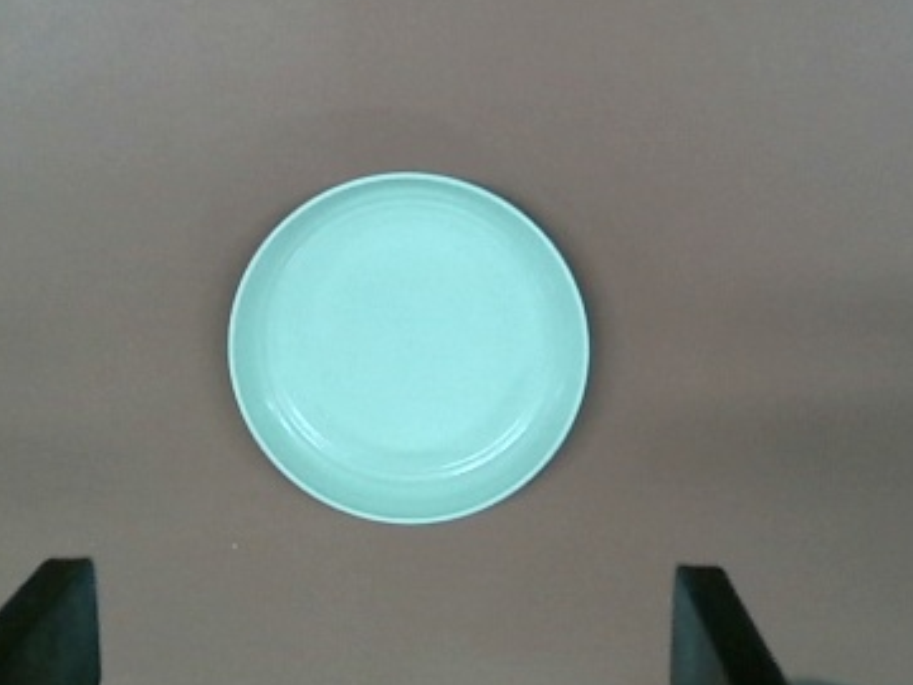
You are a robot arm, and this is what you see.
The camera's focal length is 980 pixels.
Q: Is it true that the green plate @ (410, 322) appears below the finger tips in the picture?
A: no
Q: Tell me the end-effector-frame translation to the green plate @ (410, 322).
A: left by 0.5 inches, down by 1.5 inches, forward by 15.4 inches
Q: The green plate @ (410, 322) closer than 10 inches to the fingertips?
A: no
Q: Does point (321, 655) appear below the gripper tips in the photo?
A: yes
